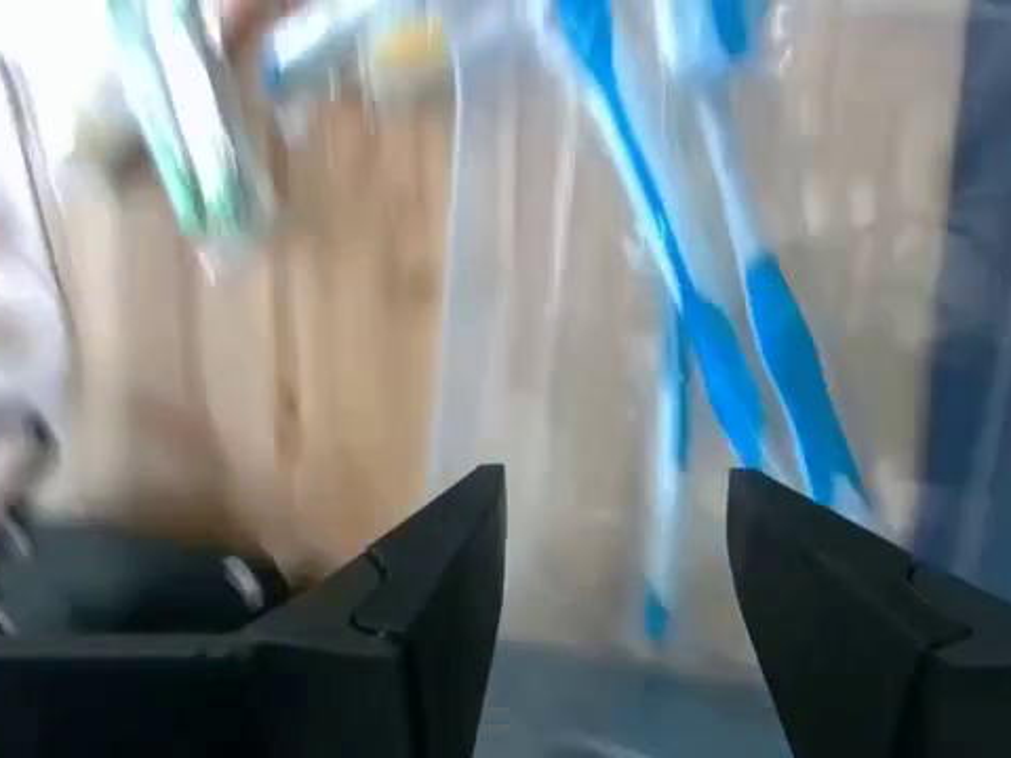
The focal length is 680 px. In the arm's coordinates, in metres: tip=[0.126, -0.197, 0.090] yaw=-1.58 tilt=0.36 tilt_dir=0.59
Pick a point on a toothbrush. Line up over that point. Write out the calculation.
Toothbrush: at (592, 41)
Where the gripper would land: (650, 434)
Gap right in the image ≈ -0.016 m
Gap up in the image ≈ 0.112 m
Image right, in the arm's axes = (cos(yaw), sin(yaw)) = (cos(-1.58), sin(-1.58)) = (-0.009, -1.000)
Image up, in the arm's axes = (-sin(yaw), cos(yaw)) = (1.000, -0.009)
Move = gap right × image right + gap up × image up = -0.016 × (-0.009, -1.000) + 0.112 × (1.000, -0.009) = (0.112, 0.015) m
New position = tip + move = (0.126, -0.197) + (0.112, 0.015) = (0.238, -0.182) m
Distance to move = √(0.112² + 0.015²) = 0.113 m
Lined up before moving (within 0.02 m)? 0.113 ≥ 0.02, so no
